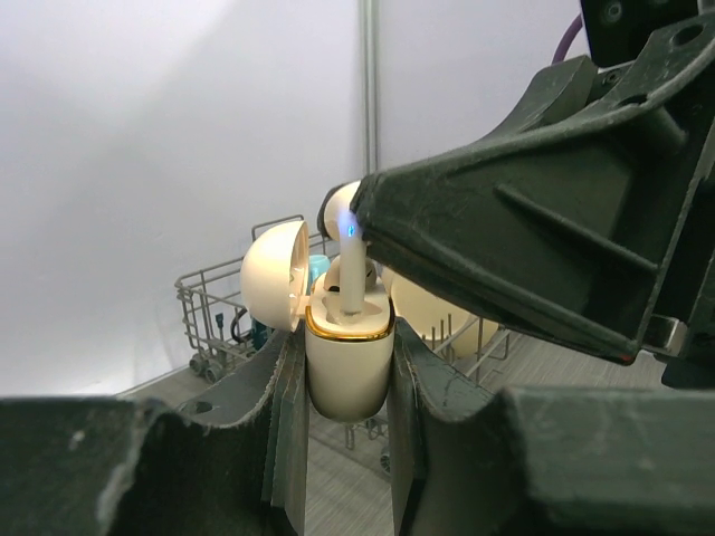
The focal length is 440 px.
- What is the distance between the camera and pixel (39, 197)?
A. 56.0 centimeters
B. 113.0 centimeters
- A. 56.0 centimeters
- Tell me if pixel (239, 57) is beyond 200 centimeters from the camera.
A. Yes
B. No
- B. No
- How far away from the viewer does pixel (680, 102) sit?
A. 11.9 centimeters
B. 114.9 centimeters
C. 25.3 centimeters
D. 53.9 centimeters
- A. 11.9 centimeters
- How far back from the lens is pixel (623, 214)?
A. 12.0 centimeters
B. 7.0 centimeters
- A. 12.0 centimeters
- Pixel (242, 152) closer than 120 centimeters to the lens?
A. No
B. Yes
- B. Yes
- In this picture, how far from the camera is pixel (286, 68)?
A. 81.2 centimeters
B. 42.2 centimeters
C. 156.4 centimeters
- A. 81.2 centimeters
